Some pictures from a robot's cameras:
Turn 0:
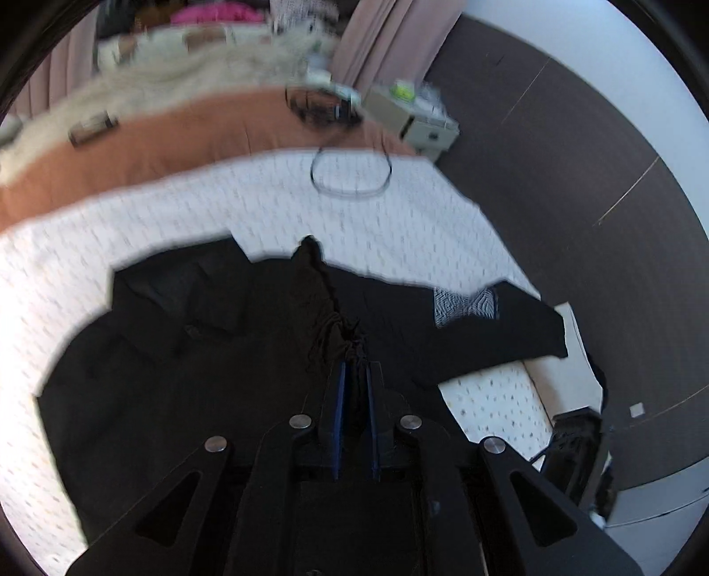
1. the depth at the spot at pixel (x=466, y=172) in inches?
52.5 in.
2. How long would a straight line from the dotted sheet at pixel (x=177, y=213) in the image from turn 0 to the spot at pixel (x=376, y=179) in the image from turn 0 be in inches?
15.8 in.
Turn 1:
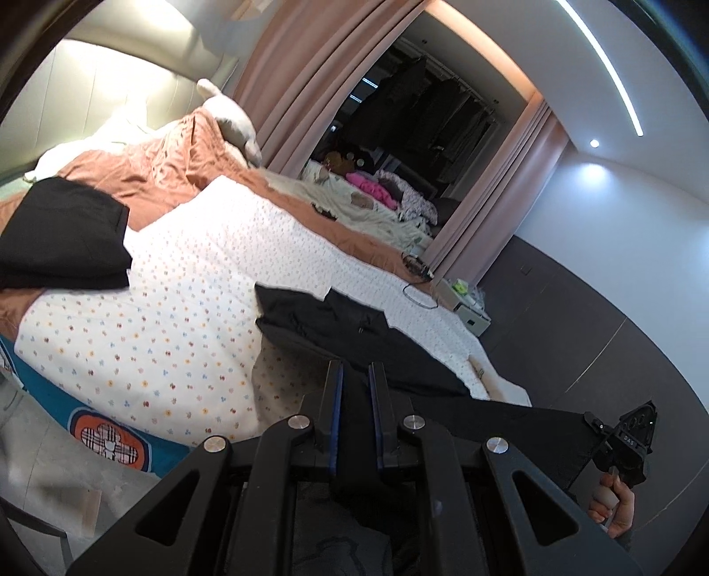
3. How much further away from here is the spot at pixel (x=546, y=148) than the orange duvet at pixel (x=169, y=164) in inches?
36.9 in.
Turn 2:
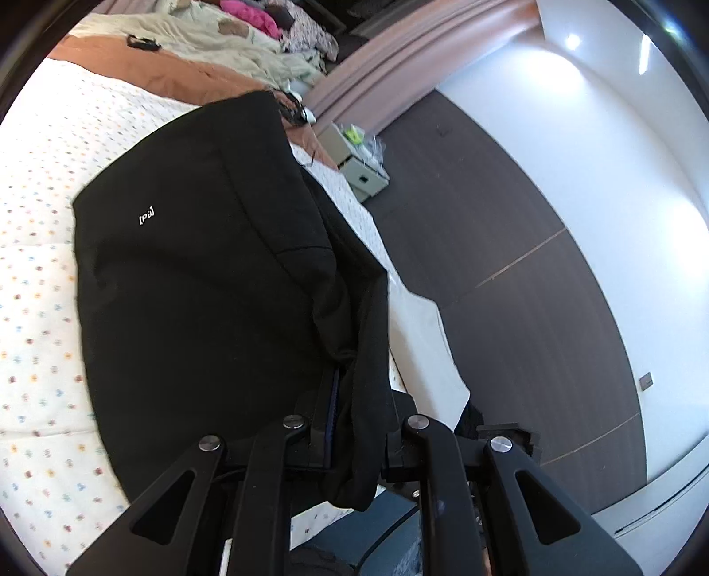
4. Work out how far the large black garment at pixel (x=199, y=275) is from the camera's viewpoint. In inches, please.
5.5 in.
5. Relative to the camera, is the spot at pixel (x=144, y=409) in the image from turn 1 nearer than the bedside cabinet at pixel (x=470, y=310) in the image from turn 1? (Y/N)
Y.
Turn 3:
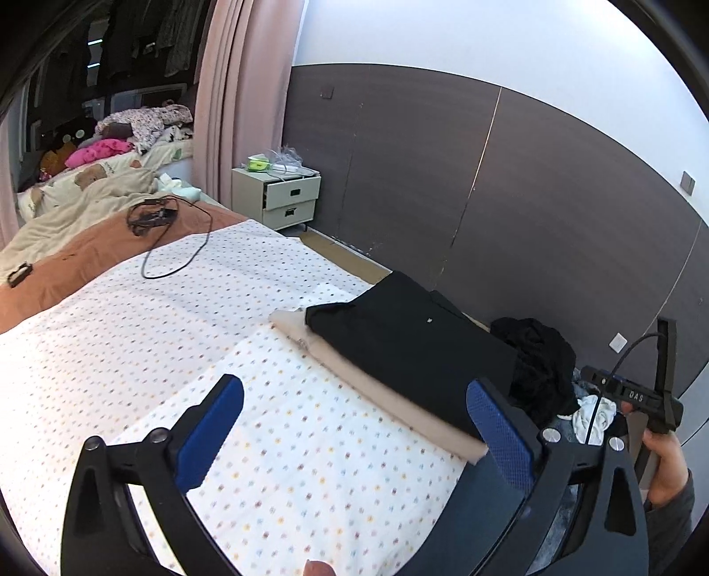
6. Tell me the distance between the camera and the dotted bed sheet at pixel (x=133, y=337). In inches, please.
15.3 in.
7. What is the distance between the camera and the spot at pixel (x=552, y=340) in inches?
36.3 in.
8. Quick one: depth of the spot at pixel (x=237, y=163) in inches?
52.5 in.
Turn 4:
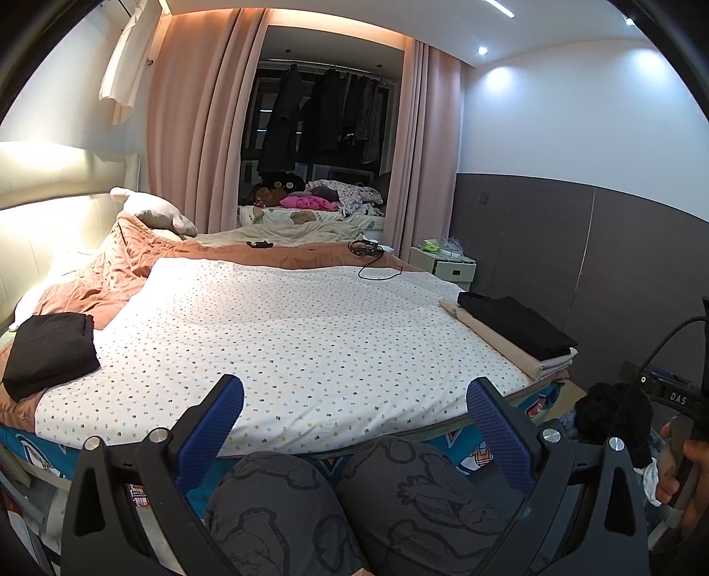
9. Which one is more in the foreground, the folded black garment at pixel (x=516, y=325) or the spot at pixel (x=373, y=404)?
The spot at pixel (x=373, y=404).
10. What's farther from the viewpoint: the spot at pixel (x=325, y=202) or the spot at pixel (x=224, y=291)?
The spot at pixel (x=325, y=202).
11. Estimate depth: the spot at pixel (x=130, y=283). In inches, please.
29.2 in.
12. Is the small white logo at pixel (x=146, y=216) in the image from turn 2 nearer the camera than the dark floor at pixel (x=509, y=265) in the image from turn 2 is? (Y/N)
Y.
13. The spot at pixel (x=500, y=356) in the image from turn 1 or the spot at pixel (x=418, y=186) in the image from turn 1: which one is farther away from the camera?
The spot at pixel (x=418, y=186) in the image from turn 1.
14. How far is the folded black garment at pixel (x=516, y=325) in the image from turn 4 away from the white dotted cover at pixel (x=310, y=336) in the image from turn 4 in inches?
20.6 in.
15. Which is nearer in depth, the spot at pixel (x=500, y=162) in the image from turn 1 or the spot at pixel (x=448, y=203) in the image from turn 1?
The spot at pixel (x=500, y=162) in the image from turn 1.
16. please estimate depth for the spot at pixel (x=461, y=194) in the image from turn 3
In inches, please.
42.8 in.
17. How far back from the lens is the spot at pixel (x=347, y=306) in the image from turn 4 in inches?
31.5 in.
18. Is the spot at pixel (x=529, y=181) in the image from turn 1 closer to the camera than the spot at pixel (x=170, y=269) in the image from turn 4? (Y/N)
N.
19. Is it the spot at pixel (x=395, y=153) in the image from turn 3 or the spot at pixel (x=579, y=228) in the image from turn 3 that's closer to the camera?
The spot at pixel (x=579, y=228) in the image from turn 3.
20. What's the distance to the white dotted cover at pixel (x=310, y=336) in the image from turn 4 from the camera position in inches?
24.0 in.
